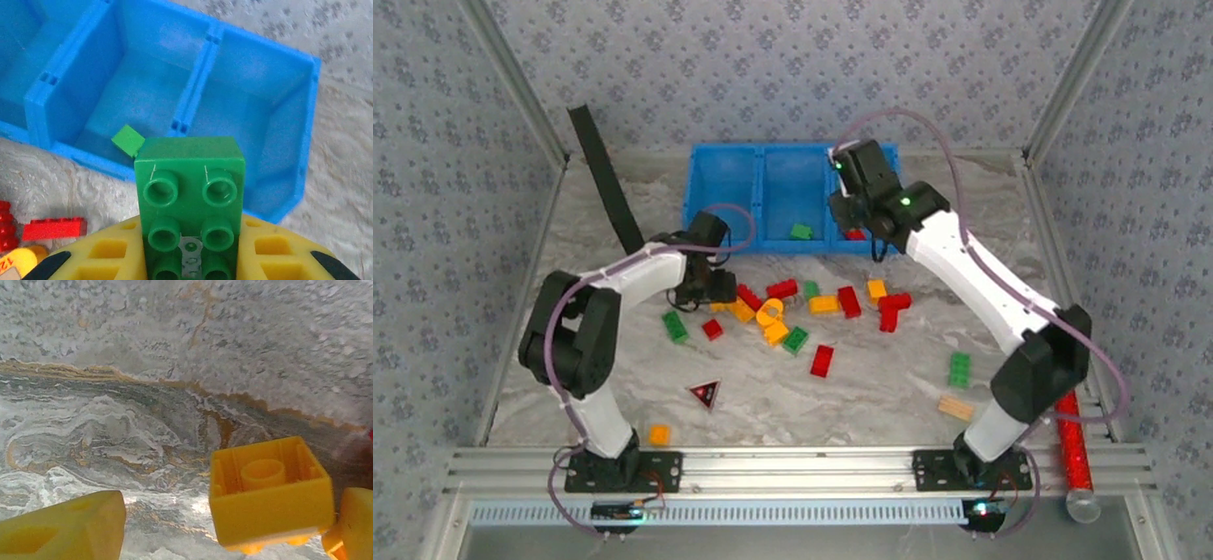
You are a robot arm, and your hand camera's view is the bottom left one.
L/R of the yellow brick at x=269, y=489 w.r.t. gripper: right
